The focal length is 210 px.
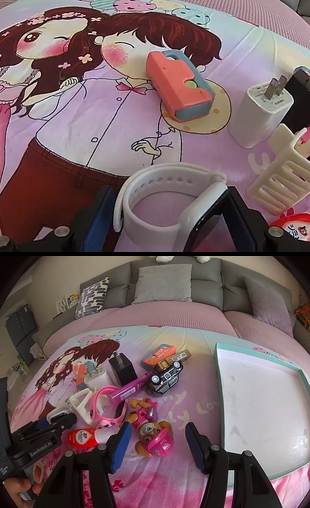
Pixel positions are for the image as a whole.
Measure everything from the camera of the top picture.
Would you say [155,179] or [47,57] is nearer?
[155,179]

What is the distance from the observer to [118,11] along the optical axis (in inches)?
10.21

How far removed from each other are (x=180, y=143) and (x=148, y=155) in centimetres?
2.6

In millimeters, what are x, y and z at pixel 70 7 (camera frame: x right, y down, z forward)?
(-122, -170, 254)

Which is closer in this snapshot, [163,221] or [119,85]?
[163,221]

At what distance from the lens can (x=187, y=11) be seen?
0.962ft

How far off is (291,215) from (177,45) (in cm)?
19.4

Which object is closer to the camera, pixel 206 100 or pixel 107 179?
pixel 107 179

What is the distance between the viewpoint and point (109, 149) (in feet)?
0.45

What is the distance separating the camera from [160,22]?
9.81 inches

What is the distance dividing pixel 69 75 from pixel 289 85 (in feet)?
0.62

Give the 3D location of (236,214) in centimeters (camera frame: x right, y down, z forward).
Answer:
(3.6, 3.9, 8.3)

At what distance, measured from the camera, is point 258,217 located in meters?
0.08

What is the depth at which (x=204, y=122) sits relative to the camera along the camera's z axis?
16.5cm

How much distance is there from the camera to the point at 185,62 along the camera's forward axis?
18.2 cm

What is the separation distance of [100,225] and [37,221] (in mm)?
48

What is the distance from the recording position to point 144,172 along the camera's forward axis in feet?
0.37

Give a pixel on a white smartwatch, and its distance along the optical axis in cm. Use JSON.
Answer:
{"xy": [154, 230], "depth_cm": 8.2}
